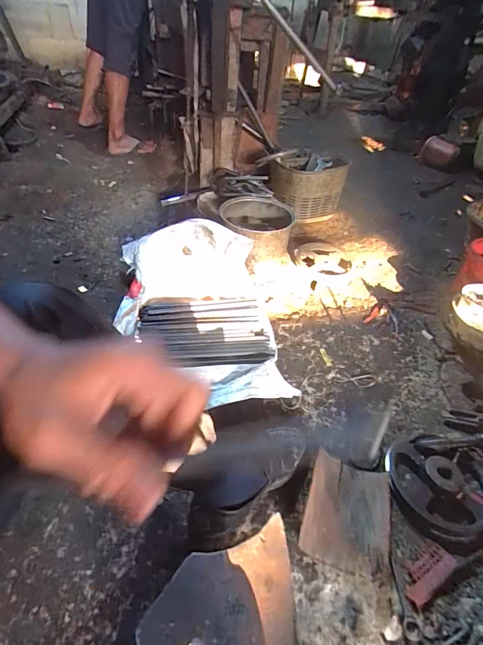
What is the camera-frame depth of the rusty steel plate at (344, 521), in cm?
63.2
